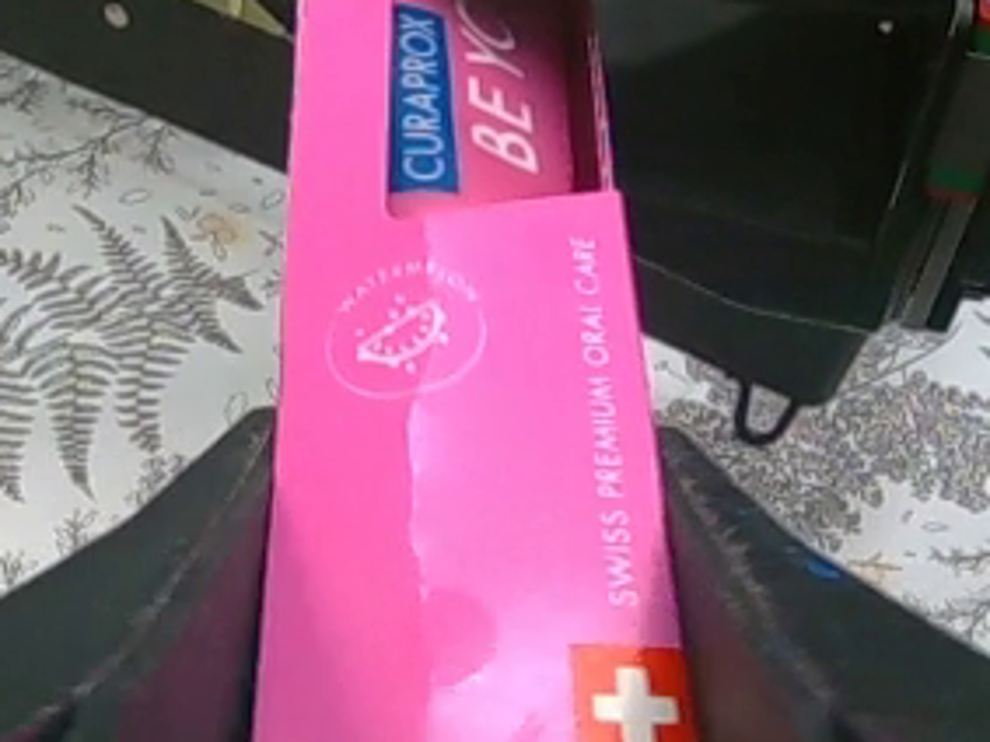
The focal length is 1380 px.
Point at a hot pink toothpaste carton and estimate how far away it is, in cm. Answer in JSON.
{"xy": [477, 722], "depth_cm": 10.6}
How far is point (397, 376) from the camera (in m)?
0.128
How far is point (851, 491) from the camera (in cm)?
43.4
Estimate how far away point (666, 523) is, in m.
0.116
